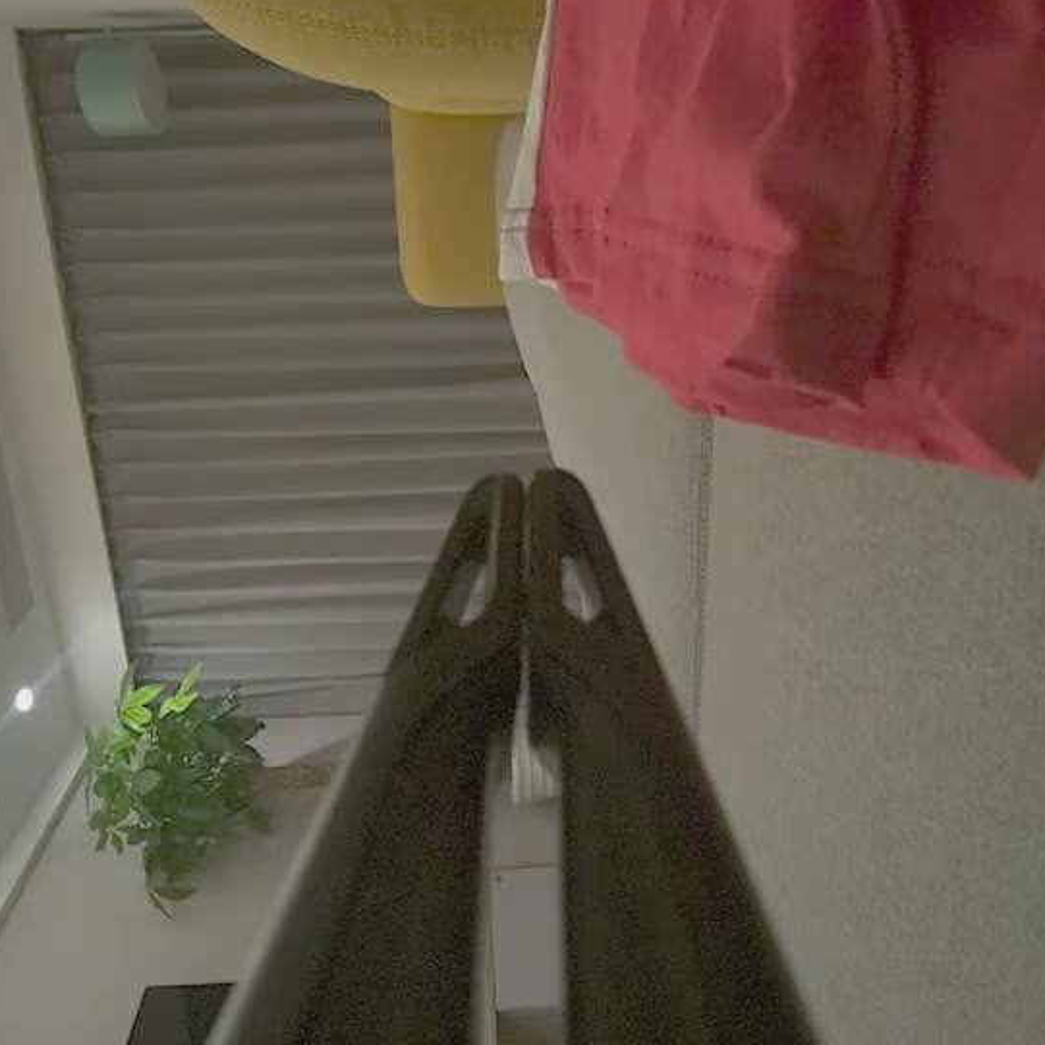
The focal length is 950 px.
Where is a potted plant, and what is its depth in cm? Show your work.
Position in the image: (172, 785)
Edge pixels: (94, 846), (240, 710)
Span in pixels = sqrt((240 - 94)^2 + (846 - 710)^2) = 200 px
Physical span ≈ 72.6 cm
Distance from the camera = focal length * physical span / span in pixels = 950 * 72.6 / 200 = 344.9 cm
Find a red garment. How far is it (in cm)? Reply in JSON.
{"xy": [980, 80], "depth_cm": 11.7}
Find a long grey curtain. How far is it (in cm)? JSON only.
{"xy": [284, 292], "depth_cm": 392.2}
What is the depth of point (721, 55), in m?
0.150
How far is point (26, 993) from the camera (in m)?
3.160
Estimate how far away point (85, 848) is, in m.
3.790
